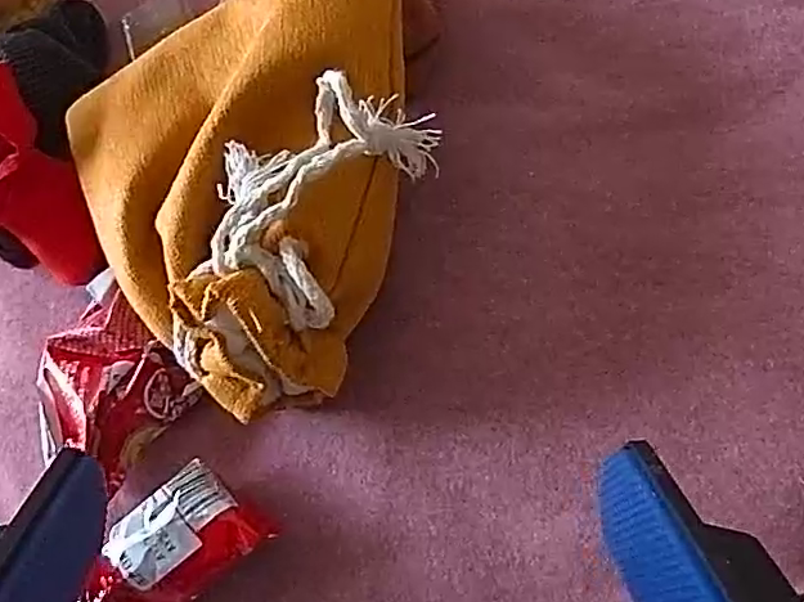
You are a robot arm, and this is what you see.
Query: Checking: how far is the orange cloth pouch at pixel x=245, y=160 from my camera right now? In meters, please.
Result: Approximately 0.210 m
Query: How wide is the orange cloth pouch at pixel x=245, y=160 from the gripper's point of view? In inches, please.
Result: Approximately 4.1 in
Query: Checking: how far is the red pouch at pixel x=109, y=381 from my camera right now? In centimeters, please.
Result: Approximately 24.6 cm
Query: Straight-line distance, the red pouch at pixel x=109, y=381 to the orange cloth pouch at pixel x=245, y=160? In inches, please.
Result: Approximately 3.6 in
